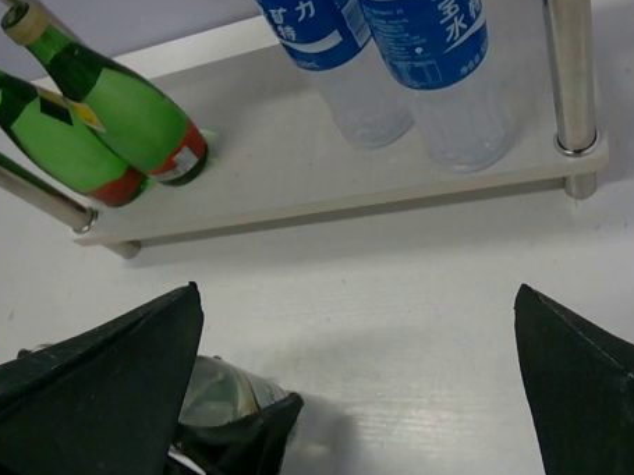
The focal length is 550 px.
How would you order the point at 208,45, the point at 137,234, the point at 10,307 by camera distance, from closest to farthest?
1. the point at 137,234
2. the point at 10,307
3. the point at 208,45

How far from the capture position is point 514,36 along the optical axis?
16.99 inches

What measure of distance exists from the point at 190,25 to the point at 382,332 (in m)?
0.525

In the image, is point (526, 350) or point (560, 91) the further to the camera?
point (560, 91)

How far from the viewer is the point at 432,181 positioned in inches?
16.04

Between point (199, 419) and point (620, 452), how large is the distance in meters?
0.290

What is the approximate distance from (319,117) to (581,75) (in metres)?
0.240

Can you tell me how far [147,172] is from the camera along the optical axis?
50.5 cm

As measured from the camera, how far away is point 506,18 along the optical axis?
1.459 feet

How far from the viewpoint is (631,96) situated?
0.432m

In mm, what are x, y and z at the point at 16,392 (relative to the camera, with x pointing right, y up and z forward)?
(-43, -22, 83)

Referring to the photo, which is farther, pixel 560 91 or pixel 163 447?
pixel 560 91

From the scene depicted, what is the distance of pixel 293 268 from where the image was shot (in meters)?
0.510

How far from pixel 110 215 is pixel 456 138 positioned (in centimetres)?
35.2

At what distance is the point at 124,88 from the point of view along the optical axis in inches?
17.66

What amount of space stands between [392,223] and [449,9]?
23.2 cm

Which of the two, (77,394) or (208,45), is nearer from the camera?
(77,394)

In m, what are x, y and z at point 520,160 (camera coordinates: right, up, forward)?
(0.146, 0.055, 0.381)

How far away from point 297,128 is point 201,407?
0.259 m

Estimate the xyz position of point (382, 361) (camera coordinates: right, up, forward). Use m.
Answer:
(0.052, -0.098, 0.431)

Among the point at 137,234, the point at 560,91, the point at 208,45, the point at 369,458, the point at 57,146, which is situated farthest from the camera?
the point at 208,45

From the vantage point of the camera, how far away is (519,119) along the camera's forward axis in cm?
39.4

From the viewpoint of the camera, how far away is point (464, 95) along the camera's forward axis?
32.8 cm
